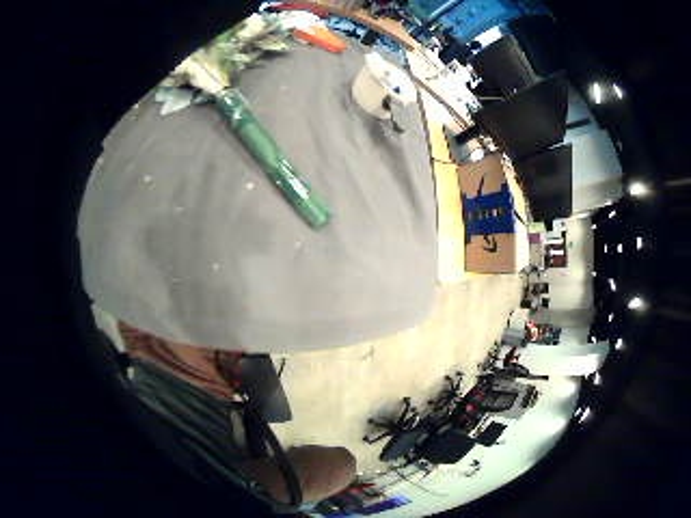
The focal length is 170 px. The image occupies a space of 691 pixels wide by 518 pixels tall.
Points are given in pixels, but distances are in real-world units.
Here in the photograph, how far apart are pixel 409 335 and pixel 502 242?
1259 millimetres

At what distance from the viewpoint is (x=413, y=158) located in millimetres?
339

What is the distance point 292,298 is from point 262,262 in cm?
6.3

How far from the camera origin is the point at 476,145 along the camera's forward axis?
2.193 feet

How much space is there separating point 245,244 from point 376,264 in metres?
0.20

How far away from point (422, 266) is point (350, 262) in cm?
16.4

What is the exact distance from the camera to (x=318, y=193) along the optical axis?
0.779 ft

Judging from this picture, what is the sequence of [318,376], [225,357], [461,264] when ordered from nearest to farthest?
[225,357] < [461,264] < [318,376]

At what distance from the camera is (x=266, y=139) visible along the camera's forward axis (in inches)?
7.11

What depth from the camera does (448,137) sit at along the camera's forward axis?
52.8 cm

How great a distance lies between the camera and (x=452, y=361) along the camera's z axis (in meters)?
1.48

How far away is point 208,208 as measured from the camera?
0.17 m

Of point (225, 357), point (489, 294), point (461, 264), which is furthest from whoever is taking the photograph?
point (489, 294)

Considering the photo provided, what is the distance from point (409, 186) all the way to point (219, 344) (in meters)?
0.41

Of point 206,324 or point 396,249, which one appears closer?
point 206,324

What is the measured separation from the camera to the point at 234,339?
16.7 centimetres

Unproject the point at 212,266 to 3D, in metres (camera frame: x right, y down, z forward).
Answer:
(-0.168, 0.038, 0.167)

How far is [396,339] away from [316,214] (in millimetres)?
1420

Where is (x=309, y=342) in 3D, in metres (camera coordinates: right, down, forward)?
(-0.056, 0.152, 0.210)

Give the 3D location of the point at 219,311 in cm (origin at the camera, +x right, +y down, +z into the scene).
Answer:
(-16.4, 9.6, 16.4)

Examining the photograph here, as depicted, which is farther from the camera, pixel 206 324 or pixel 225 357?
pixel 225 357

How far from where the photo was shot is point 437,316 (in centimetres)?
144.4
